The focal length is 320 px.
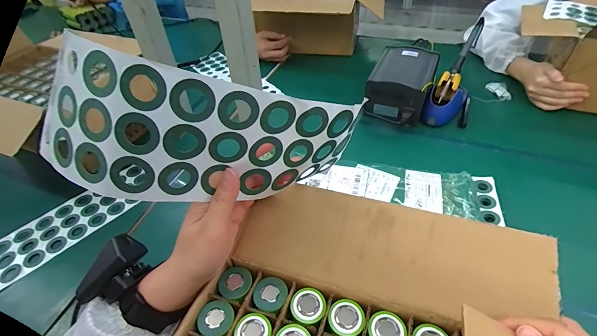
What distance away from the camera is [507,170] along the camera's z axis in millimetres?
598

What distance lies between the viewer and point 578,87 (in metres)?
0.662

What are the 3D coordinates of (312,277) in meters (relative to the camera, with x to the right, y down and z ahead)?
(0.013, 0.106, 0.305)

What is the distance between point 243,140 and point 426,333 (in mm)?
227

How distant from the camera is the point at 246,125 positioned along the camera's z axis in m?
0.255

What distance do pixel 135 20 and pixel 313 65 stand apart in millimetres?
540

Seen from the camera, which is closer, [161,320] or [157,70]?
[157,70]

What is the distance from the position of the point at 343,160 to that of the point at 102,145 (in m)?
0.615

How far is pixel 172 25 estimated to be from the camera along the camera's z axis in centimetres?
110.6

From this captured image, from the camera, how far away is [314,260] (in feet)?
1.021

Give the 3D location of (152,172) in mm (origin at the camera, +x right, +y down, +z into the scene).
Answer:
(-112, 3, 243)

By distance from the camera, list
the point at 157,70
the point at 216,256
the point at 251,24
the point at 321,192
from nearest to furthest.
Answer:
the point at 157,70 → the point at 216,256 → the point at 321,192 → the point at 251,24

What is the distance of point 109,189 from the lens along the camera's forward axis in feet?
0.807

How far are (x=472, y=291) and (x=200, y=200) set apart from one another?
0.254 metres

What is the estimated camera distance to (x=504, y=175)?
0.590m

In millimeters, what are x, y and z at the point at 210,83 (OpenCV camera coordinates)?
(-64, -61, 228)

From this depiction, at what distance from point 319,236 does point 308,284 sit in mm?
47

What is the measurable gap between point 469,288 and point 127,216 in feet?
1.763

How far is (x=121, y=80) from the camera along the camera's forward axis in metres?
0.223

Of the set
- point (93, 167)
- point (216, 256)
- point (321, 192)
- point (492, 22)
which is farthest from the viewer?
point (492, 22)

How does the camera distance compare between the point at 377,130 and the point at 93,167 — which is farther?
the point at 377,130

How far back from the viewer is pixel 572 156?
61.8 centimetres

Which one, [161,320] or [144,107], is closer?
[144,107]
